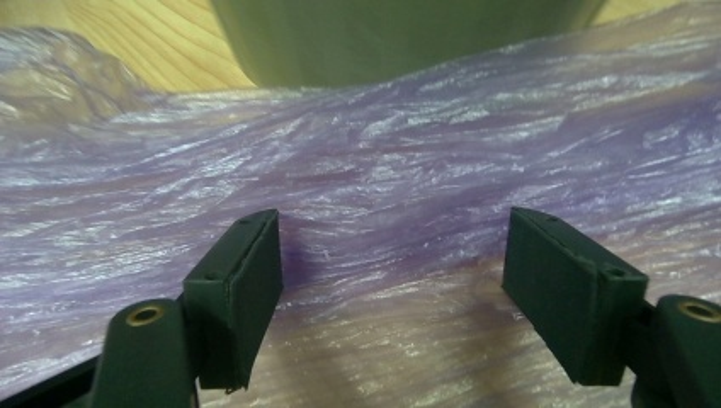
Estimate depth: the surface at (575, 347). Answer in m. 0.068 m
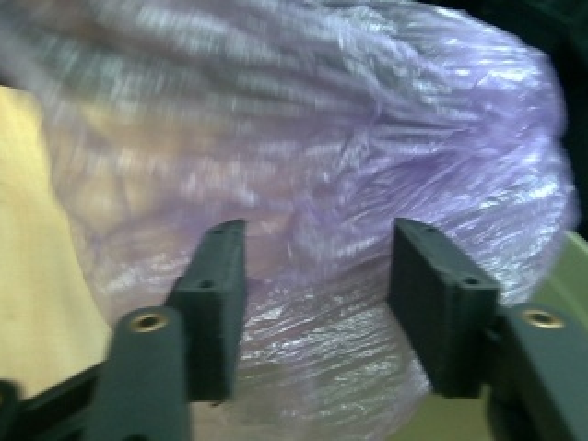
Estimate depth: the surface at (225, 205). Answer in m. 0.128 m
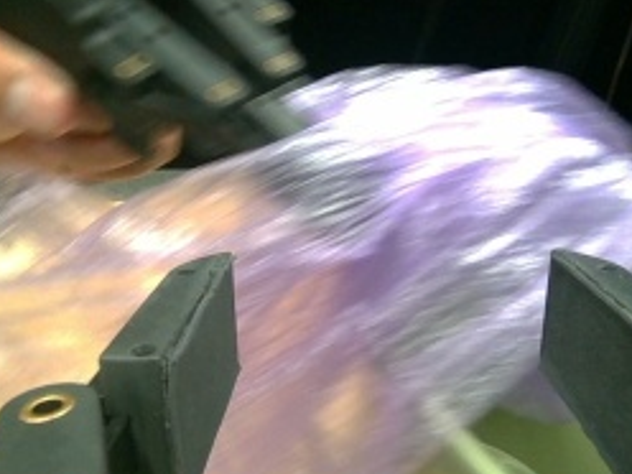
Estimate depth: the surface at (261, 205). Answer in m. 0.157 m
